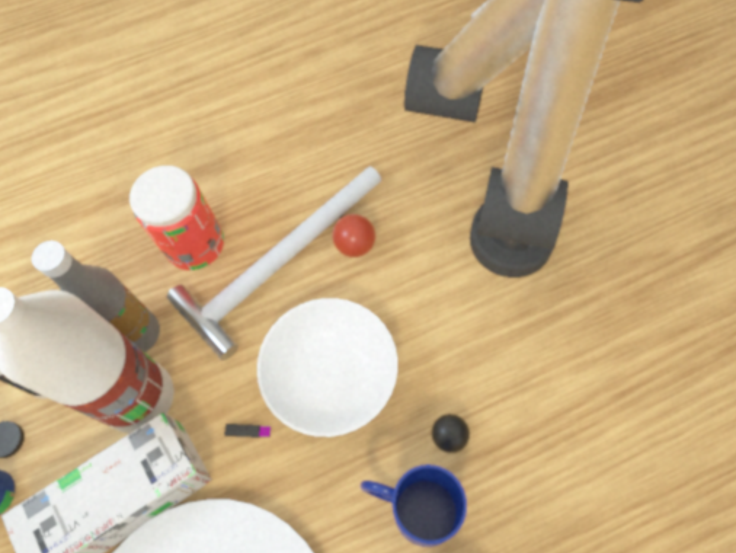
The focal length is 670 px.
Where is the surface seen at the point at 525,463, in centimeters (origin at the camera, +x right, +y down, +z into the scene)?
(17.5, 20.7, 76.0)

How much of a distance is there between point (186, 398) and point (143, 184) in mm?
257

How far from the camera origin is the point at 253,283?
83.7cm

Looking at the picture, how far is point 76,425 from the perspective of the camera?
2.626 feet

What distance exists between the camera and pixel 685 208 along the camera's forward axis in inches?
34.28

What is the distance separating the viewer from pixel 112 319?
28.63 inches

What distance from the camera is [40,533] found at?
0.689 meters

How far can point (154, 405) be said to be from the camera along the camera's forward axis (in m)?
0.761

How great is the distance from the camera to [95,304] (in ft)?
2.278

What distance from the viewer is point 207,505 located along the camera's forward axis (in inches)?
29.02

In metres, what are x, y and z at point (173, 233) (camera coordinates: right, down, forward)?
(-0.223, -0.050, 0.769)

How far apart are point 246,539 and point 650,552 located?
42.6cm

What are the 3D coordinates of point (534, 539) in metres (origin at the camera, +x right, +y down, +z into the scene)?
(0.177, 0.278, 0.729)

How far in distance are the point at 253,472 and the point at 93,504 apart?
0.555ft

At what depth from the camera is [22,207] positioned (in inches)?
36.29
